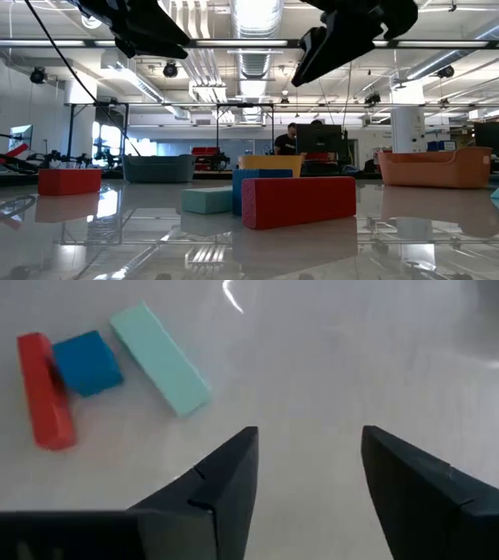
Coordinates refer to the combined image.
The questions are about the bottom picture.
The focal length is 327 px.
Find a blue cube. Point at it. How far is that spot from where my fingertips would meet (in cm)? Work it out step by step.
Where the fingertips would meet: pixel (319, 443), depth ≈ 10.9 cm
Blue cube: pixel (86, 361), depth ≈ 20.7 cm
Forward = object depth - fingertip depth = 20.7 - 10.9 = 9.8 cm
Right of the fingertips ≈ -13.9 cm
Down from the fingertips ≈ -3.5 cm
Distance = √(forward² + right² + down²) = √(9.8² + (-13.9)² + (-3.5)²) = 17.4 cm
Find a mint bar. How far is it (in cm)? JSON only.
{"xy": [159, 358], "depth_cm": 23.3}
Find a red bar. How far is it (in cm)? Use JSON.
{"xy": [45, 390], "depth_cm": 20.0}
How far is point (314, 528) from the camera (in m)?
0.231
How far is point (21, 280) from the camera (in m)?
0.242
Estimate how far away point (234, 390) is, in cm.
24.6
